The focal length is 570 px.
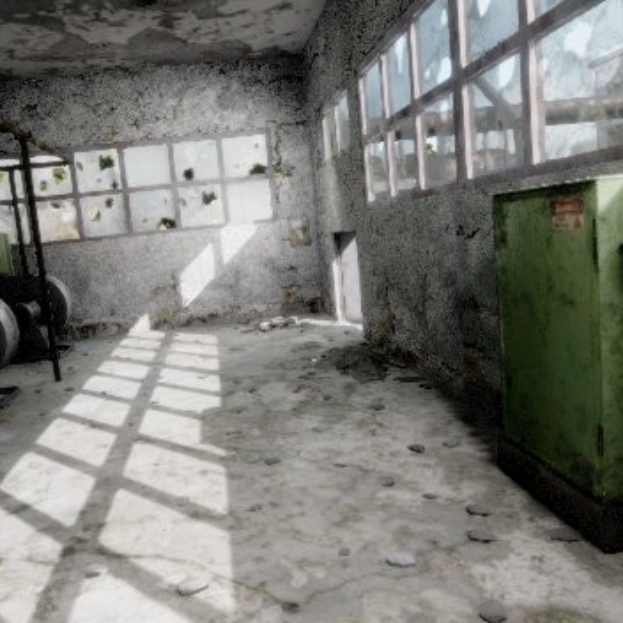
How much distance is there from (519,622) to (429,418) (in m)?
3.49

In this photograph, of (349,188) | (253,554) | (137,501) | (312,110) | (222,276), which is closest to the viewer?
(253,554)

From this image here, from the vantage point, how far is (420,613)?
3.55 metres

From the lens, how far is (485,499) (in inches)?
193

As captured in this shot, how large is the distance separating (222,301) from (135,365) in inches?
188

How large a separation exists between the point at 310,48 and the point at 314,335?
6968mm

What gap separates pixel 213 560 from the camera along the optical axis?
4157 millimetres

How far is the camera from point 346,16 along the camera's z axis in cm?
1045

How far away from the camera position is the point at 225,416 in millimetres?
7424

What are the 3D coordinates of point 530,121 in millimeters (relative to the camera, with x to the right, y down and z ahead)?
(1895, -1696, 5314)

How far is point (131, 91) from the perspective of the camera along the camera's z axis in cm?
1425

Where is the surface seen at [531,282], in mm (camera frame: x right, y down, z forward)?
(1655, -229, 4623)

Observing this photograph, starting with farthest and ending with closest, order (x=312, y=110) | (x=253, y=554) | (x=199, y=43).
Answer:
(x=312, y=110) > (x=199, y=43) > (x=253, y=554)

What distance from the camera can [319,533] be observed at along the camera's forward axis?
4.48 m

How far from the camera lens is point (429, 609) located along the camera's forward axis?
11.7 ft

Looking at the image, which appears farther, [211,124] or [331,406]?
[211,124]

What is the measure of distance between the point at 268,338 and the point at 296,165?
212 inches

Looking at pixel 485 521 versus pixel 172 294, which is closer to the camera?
pixel 485 521

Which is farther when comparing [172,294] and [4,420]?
[172,294]

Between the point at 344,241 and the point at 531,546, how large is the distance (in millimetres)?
10227

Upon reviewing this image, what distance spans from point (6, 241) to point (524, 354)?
41.1 ft

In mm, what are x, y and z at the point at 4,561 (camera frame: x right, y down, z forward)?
(-2433, 1977, 4212)

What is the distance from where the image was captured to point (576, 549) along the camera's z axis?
13.7 feet
